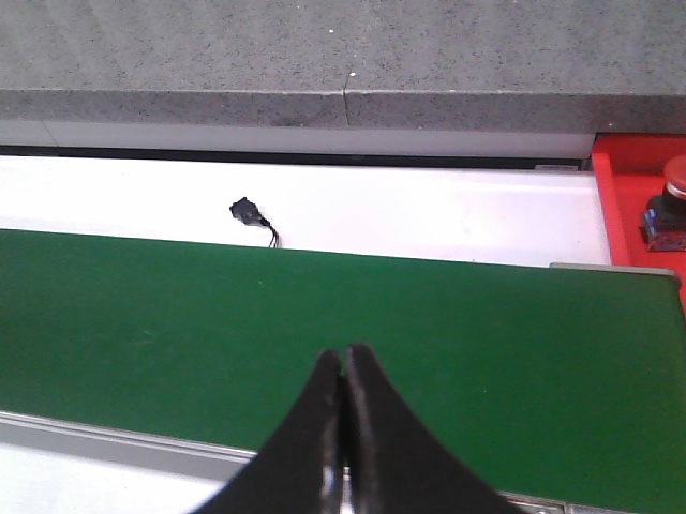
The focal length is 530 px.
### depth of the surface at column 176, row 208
543 millimeters

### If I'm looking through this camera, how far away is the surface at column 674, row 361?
305 millimeters

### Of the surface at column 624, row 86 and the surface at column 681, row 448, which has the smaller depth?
the surface at column 681, row 448

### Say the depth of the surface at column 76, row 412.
327 millimeters

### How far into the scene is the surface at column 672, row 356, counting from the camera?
307 millimeters

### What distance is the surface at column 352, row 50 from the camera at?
517 millimeters

